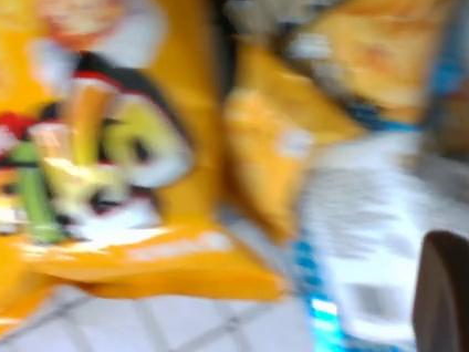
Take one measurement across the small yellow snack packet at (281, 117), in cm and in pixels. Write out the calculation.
Real size: about 6.5 cm
Edges: (234, 187), (308, 78)
Size in pixels = sqrt((308 - 234)^2 + (187 - 78)^2) = 132 px
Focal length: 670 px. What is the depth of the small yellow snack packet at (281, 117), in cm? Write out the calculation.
Depth = focal length * real size / size in pixels = 670 * 6.5 / 132 = 33.0 cm
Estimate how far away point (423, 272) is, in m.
0.115
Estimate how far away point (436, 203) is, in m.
0.291
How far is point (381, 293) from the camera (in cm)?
30.8
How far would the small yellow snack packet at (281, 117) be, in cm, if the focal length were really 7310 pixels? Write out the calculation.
Depth = focal length * real size / size in pixels = 7310 * 6.5 / 132 = 360.0 cm
